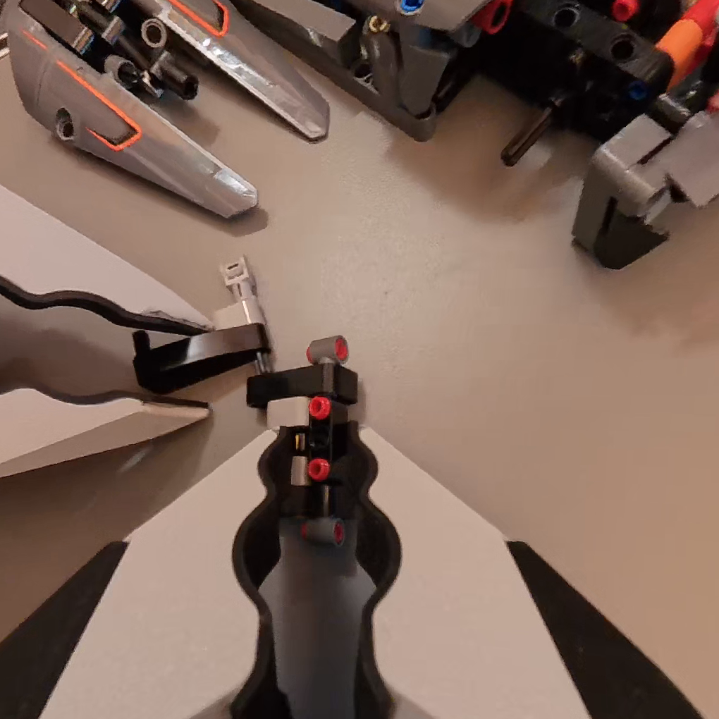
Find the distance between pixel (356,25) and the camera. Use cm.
18.6 cm
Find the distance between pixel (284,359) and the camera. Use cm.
17.4 cm
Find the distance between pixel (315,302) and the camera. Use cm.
17.8 cm
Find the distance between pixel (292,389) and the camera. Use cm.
15.5 cm
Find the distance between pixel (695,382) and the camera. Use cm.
14.9 cm
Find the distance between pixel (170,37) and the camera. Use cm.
20.8 cm
